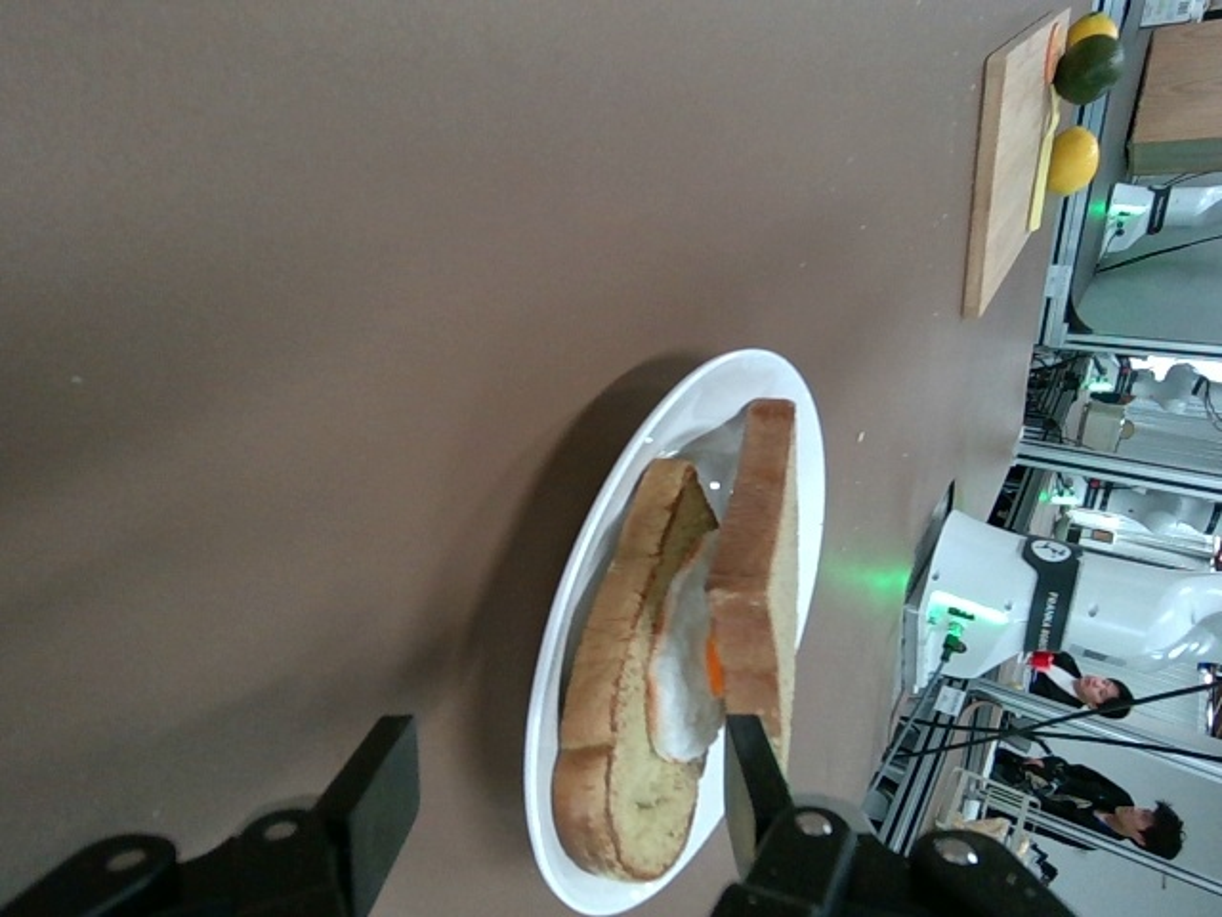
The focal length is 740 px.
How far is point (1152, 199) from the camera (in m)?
2.234
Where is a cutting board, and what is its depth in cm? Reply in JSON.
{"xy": [1016, 104], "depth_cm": 69.2}
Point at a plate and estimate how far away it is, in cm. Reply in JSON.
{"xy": [694, 425], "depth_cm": 28.4}
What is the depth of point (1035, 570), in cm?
77.3
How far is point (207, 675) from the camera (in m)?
0.157
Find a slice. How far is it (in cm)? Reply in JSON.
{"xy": [621, 801], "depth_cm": 24.5}
